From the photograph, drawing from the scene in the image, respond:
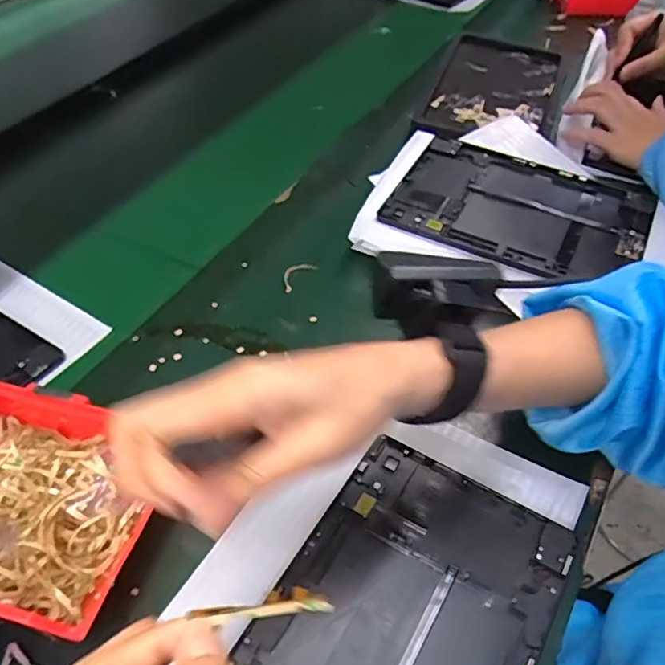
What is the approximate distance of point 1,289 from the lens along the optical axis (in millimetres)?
517

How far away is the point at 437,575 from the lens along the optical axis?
0.32m

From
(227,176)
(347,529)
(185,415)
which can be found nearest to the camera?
(185,415)

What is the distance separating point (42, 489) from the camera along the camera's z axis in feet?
1.10

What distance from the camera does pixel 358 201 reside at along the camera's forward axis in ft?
1.91

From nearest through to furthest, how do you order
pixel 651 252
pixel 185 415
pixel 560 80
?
pixel 185 415 < pixel 651 252 < pixel 560 80

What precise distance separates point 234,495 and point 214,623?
50 mm

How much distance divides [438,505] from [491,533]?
3.9 cm

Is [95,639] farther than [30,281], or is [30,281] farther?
[30,281]

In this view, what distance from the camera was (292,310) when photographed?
1.576ft

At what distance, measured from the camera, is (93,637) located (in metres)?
0.30

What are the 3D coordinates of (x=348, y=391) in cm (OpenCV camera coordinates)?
(0.8, 2.6, 22.6)

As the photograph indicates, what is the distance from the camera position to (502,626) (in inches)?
11.65

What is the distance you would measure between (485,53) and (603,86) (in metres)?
0.18

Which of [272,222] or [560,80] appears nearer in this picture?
[272,222]

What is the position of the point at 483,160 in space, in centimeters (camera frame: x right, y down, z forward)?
(16.0, -17.5, 57.7)

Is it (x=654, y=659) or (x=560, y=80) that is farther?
(x=560, y=80)

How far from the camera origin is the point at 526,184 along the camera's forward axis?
55.0 centimetres

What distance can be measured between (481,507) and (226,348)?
238 millimetres

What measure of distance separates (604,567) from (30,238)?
1.32 metres

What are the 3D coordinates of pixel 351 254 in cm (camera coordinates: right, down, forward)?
(2.0, -6.9, 51.8)

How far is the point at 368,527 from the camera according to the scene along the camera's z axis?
0.34 m

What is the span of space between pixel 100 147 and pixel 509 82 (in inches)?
33.61
